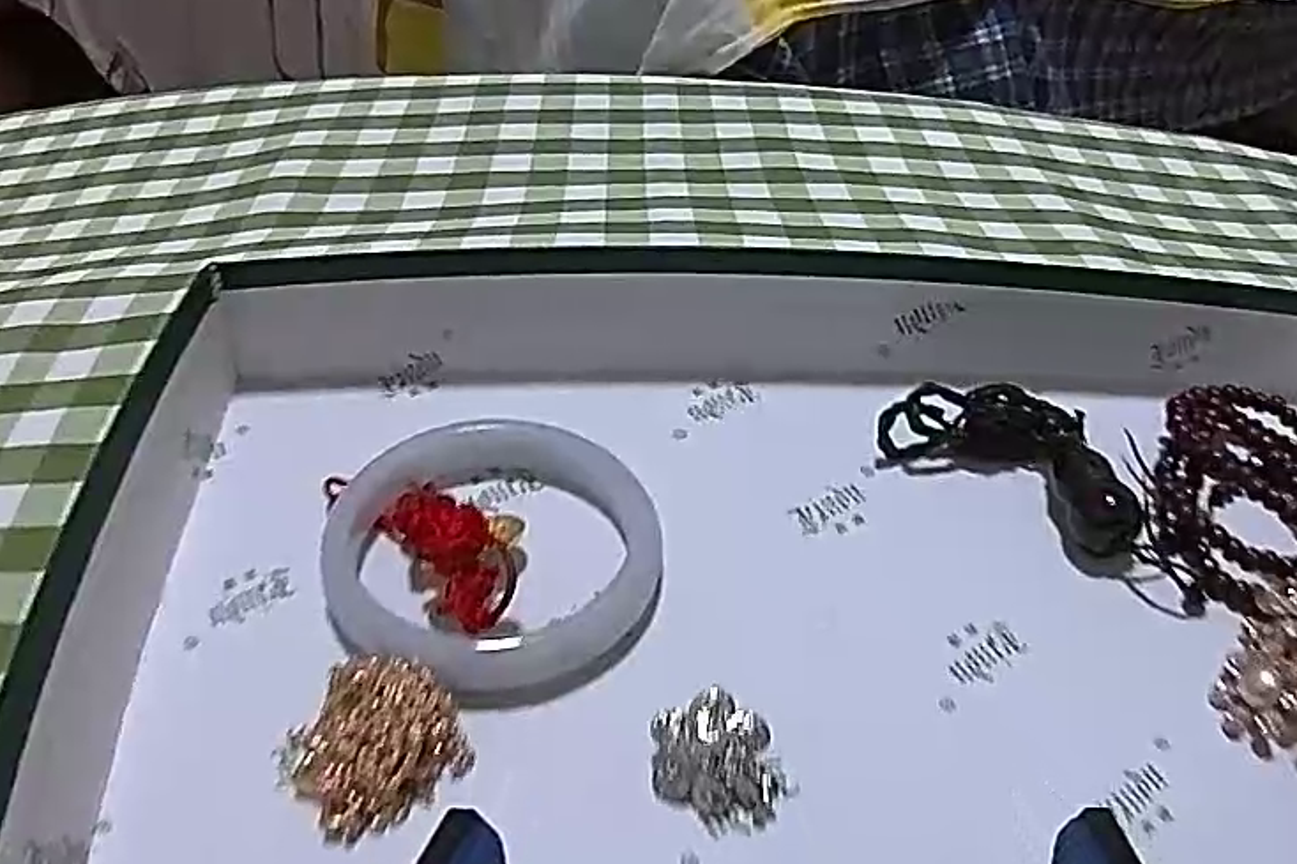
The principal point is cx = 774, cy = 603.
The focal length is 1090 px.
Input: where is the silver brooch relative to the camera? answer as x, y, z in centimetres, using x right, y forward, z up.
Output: (-1.1, 18.8, -3.4)
